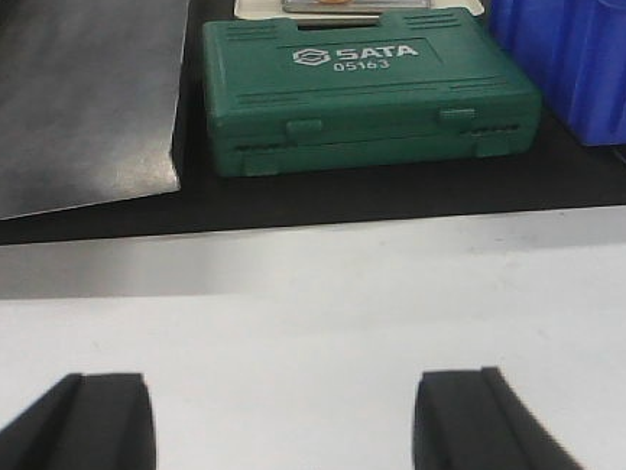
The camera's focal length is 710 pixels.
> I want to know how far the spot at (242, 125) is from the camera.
That's 0.704 m.
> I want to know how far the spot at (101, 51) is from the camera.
That's 0.933 m.
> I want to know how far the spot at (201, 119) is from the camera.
That's 0.802 m.
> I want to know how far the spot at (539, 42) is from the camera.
That's 0.852 m.
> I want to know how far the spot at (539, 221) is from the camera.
That's 0.745 m.
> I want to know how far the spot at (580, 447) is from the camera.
That's 0.525 m.
